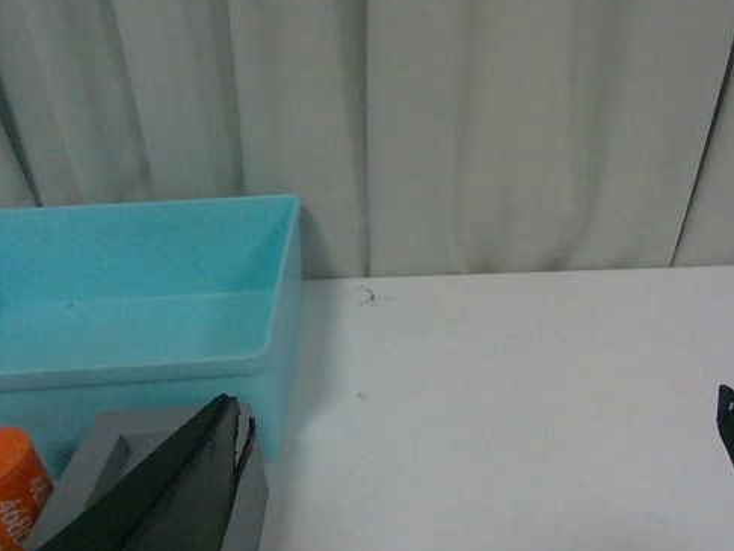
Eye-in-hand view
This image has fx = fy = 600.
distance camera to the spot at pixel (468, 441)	43.4 centimetres
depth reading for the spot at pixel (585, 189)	56.5 centimetres
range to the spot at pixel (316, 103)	51.8 centimetres
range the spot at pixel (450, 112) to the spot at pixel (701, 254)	31.2 centimetres
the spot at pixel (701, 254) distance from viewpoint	59.8 centimetres
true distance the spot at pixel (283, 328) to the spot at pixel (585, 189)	32.2 centimetres
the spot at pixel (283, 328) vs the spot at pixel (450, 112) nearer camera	the spot at pixel (283, 328)
